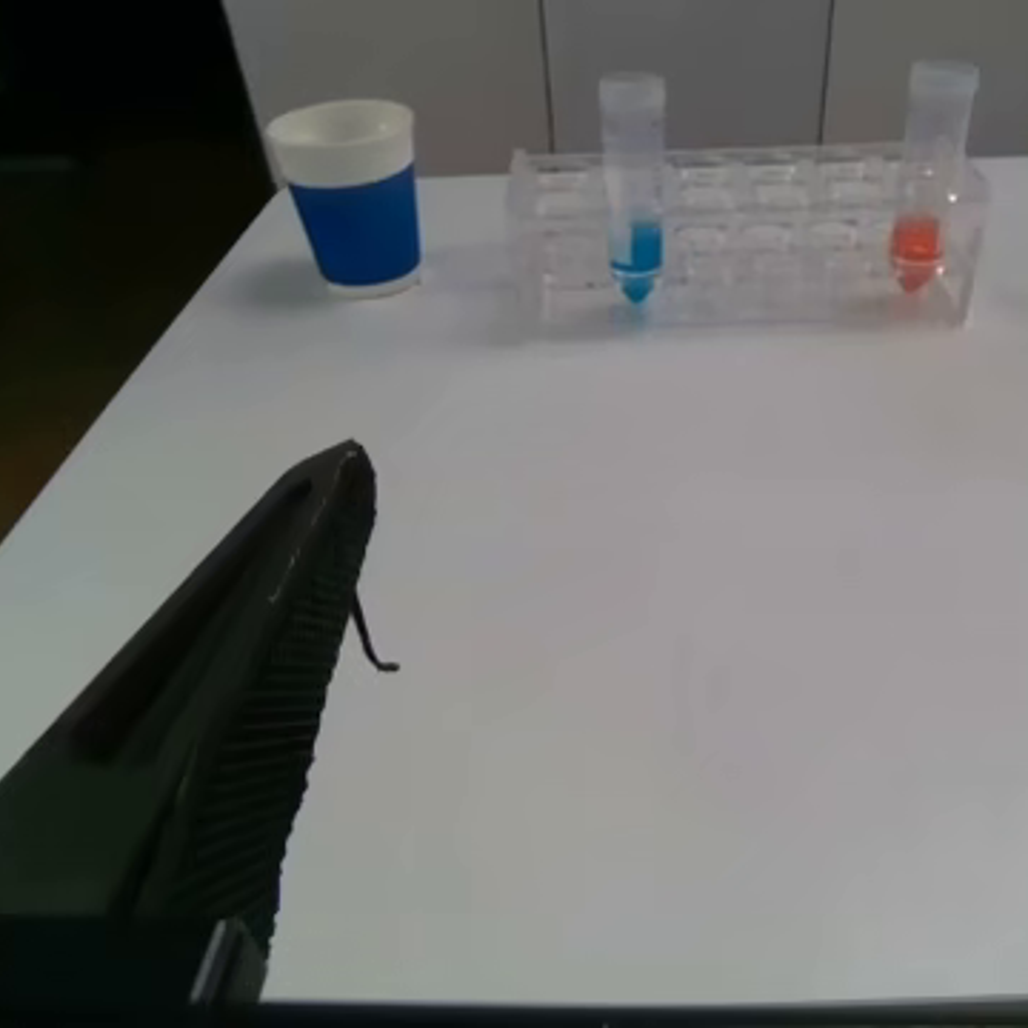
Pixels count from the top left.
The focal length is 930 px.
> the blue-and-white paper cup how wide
0.063 m
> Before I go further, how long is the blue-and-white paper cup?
0.108 m
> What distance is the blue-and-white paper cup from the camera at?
0.497 m
